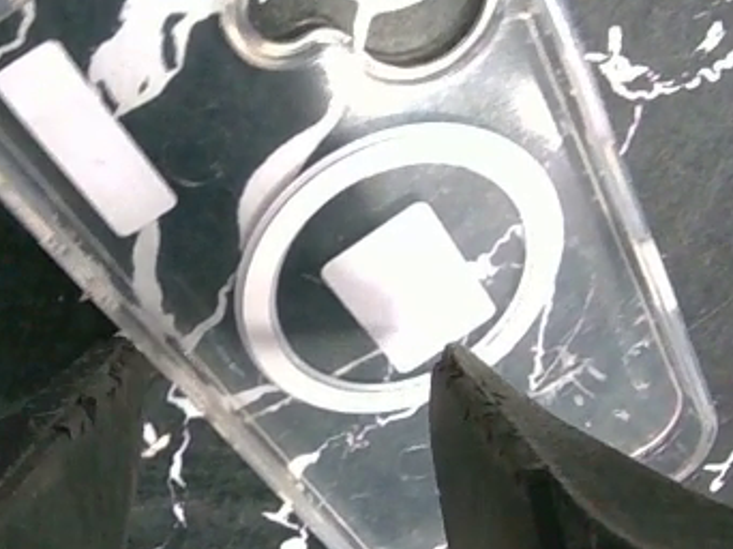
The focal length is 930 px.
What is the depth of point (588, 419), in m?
0.184
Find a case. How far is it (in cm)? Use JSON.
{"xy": [316, 209], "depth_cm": 14.4}
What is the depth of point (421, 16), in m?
0.131
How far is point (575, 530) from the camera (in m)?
0.075
